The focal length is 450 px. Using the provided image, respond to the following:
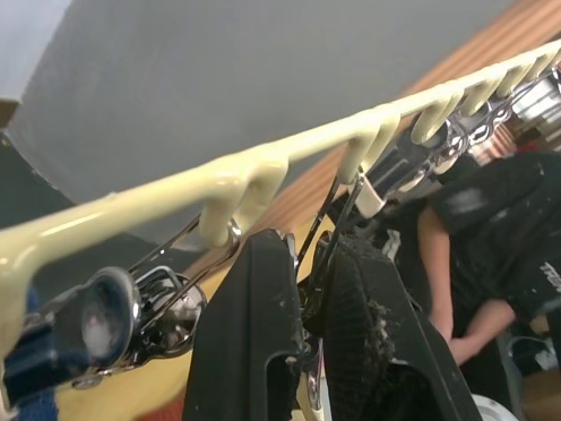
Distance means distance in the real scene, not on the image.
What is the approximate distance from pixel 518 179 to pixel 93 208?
113.8 cm

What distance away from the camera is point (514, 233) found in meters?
1.068

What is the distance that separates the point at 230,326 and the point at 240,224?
0.027 meters

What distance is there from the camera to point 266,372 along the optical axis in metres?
0.060

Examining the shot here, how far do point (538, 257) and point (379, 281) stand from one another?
1.163 m

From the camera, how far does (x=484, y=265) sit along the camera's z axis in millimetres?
1120

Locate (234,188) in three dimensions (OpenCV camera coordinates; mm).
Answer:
(-8, -4, 76)

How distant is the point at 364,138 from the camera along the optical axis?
0.317 ft

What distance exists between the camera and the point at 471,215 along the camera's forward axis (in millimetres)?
1066

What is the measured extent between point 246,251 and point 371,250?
0.024m

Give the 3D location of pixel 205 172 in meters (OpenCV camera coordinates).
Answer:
(-0.012, -0.006, 0.074)

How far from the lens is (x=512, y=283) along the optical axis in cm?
110.5

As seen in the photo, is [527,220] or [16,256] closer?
[16,256]

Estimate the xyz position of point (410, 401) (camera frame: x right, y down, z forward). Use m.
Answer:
(0.018, 0.027, 0.063)

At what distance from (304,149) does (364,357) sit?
41 mm

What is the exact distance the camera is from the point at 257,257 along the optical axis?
7.8cm

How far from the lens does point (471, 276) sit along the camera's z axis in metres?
1.136

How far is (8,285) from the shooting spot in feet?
0.218

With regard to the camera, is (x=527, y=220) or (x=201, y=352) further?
(x=527, y=220)
